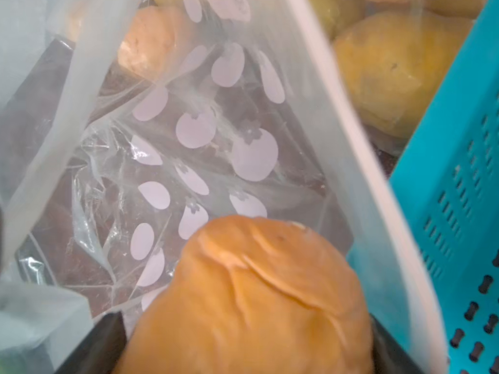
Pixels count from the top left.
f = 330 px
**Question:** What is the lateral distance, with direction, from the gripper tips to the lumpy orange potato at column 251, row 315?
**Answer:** Right by 0.3 centimeters

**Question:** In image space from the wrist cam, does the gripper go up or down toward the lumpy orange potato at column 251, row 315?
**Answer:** Up

